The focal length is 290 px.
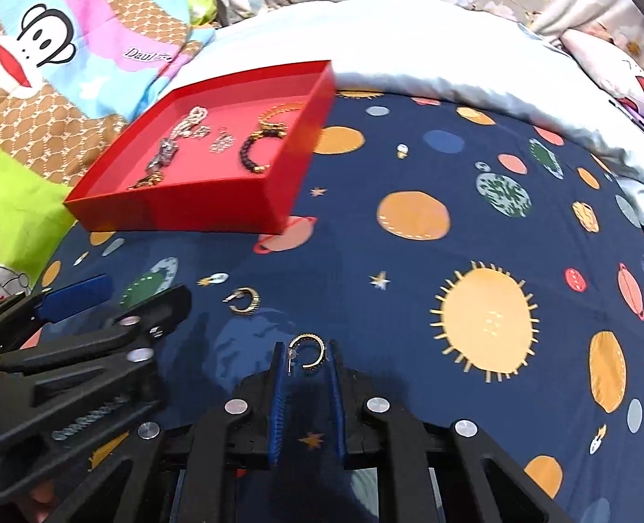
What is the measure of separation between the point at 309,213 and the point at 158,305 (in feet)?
0.393

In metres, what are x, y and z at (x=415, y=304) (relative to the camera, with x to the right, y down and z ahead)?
(0.052, 0.023, 0.152)

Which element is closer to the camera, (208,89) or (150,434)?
(150,434)

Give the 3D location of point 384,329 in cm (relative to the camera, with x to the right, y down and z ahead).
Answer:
(3.3, 3.5, 14.6)

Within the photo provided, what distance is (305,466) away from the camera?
0.111 m

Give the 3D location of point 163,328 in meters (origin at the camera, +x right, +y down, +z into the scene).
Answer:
(-0.068, 0.028, 0.108)

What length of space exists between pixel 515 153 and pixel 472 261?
0.542 feet

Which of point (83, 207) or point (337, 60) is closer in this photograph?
point (83, 207)

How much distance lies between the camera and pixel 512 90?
25.7cm

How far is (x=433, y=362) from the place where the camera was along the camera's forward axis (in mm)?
133

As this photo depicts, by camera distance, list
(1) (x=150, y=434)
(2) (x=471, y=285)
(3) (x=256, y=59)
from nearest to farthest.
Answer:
(1) (x=150, y=434) → (2) (x=471, y=285) → (3) (x=256, y=59)

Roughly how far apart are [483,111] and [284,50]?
31.1cm

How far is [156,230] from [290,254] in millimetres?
125

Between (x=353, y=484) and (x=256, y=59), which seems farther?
(x=256, y=59)

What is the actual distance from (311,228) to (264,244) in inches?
1.29

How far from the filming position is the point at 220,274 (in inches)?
7.02

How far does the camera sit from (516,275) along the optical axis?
15.4cm

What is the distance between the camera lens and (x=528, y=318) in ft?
0.449

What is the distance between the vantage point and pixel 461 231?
0.580 feet

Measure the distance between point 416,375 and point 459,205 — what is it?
12.7cm

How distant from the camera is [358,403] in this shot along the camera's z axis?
0.080 meters

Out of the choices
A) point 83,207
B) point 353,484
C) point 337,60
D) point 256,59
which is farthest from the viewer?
point 256,59

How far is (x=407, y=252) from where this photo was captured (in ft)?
0.563
